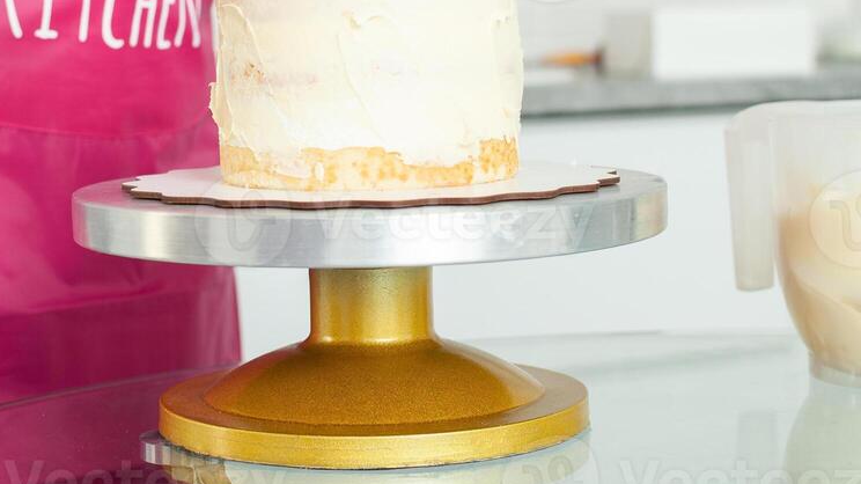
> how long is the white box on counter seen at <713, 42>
0.22 metres.
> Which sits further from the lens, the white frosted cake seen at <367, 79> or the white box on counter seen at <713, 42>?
The white box on counter.
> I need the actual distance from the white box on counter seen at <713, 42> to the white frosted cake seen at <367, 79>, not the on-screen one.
1.35 metres.
